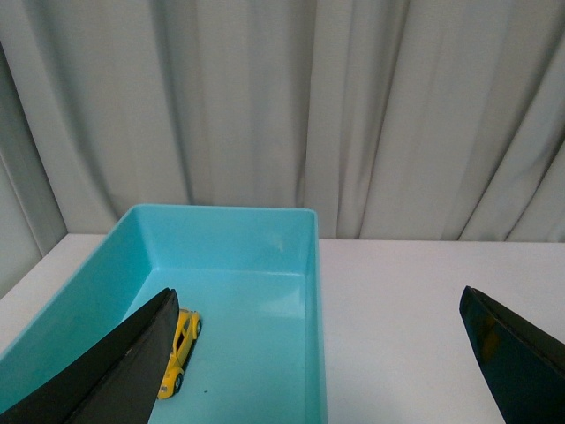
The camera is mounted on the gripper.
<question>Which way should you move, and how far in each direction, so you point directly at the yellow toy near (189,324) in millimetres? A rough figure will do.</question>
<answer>left: 107 mm, down: 215 mm</answer>
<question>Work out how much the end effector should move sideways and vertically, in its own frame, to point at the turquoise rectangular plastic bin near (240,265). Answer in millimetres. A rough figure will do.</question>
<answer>left: 66 mm, down: 232 mm</answer>
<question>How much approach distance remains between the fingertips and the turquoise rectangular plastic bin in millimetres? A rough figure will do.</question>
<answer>around 311 mm</answer>
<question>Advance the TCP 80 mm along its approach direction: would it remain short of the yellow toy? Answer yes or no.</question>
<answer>yes</answer>
